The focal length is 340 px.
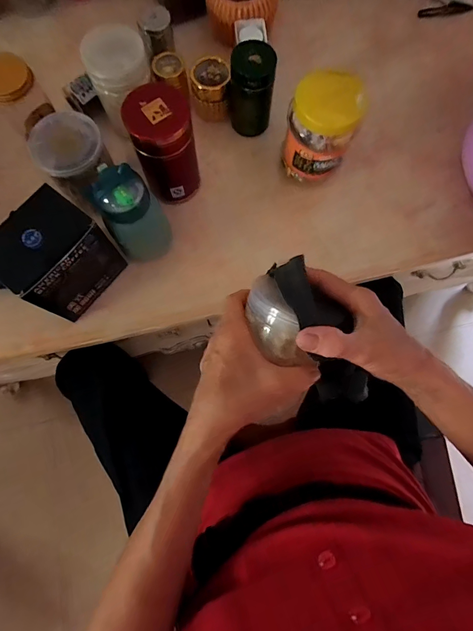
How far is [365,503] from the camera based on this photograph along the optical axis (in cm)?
29.3

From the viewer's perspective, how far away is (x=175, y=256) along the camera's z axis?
0.53 meters

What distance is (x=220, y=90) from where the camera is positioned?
1.720 ft

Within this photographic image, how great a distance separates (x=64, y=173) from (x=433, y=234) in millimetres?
556

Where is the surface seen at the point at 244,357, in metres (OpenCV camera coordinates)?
(0.006, 0.034, 0.278)

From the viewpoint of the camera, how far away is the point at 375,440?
17.29 inches

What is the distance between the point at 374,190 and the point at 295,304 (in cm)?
40.4

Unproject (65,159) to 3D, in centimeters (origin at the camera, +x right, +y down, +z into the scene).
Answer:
(-21.7, -19.8, 43.6)

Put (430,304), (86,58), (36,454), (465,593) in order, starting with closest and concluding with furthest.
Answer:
(465,593) → (86,58) → (430,304) → (36,454)

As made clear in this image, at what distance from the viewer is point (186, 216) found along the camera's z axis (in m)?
0.56

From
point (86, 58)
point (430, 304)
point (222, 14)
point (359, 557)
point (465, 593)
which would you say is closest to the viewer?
point (465, 593)

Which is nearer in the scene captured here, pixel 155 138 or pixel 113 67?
pixel 155 138

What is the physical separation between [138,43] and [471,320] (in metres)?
1.18

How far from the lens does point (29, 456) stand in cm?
122.4

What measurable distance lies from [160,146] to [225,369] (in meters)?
0.30

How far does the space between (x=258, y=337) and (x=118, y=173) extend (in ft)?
0.83

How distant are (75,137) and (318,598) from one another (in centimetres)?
52.8

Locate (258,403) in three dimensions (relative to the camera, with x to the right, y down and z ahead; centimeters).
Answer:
(1.7, 6.8, 26.4)

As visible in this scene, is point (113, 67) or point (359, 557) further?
point (113, 67)

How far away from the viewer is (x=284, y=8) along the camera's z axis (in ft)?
2.20

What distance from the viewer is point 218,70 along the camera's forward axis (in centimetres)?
52.1

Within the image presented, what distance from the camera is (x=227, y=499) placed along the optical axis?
0.36m

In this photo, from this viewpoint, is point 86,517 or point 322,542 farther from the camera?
point 86,517
